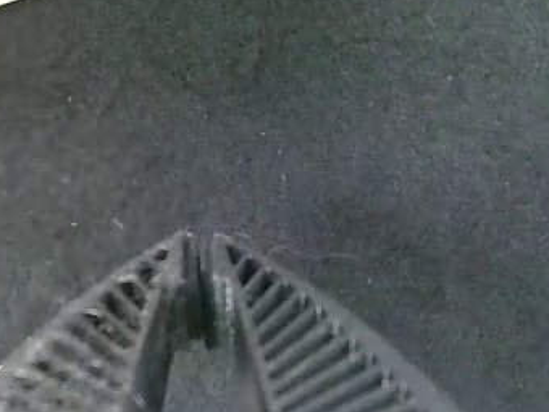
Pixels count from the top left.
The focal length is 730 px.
Give the depth of the spot at pixel (540, 285) relative to the camera. Measure in millimeters. Number only.
Answer:
179
camera to the spot at pixel (67, 349) distance pls
Measure in millimeters. Number only.
Answer:
104
What's the z-distance of the spot at pixel (288, 128) from the camera, in millimeters? Number only.
Answer:
184
